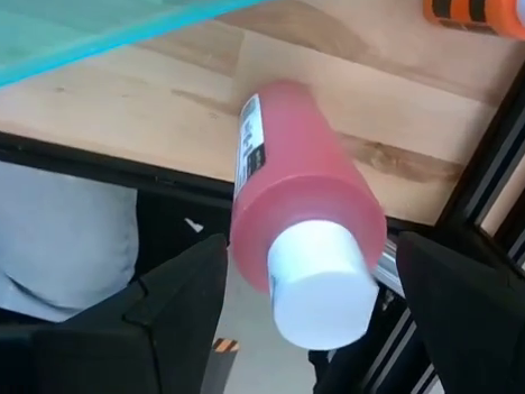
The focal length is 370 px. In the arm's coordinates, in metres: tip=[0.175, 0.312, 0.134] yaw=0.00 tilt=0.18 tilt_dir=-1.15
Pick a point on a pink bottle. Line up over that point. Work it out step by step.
Pink bottle: pixel (309, 220)
Where the gripper would land: (321, 253)
Error right in the image ≈ -0.004 m
Error up in the image ≈ 0.010 m
Image right, in the arm's axes = (cos(yaw), sin(yaw)) = (cos(0.00), sin(0.00)) = (1.000, 0.000)
Image up, in the arm's axes = (-sin(yaw), cos(yaw)) = (0.000, 1.000)
Move = error right × image right + error up × image up = -0.004 × (1.000, 0.000) + 0.010 × (0.000, 1.000) = (-0.004, 0.010) m
New position = tip + move = (0.175, 0.312) + (-0.004, 0.010) = (0.171, 0.322) m
Length of the move = √((-0.004)² + 0.010²) = 0.011 m
Lined up already (within 0.02 m)? 0.011 < 0.02, so yes
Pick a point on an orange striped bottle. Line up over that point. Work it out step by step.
Orange striped bottle: pixel (521, 14)
Where the gripper would land: (321, 253)
Error right in the image ≈ 0.084 m
Error up in the image ≈ 0.061 m
Image right, in the arm's axes = (cos(yaw), sin(yaw)) = (cos(0.00), sin(0.00)) = (1.000, 0.000)
Image up, in the arm's axes = (-sin(yaw), cos(yaw)) = (0.000, 1.000)
Move = error right × image right + error up × image up = 0.084 × (1.000, 0.000) + 0.061 × (0.000, 1.000) = (0.084, 0.061) m
New position = tip + move = (0.175, 0.312) + (0.084, 0.061) = (0.259, 0.373) m
Length of the move = √(0.084² + 0.061²) = 0.104 m
Lined up already (within 0.02 m)? 0.104 ≥ 0.02, so no
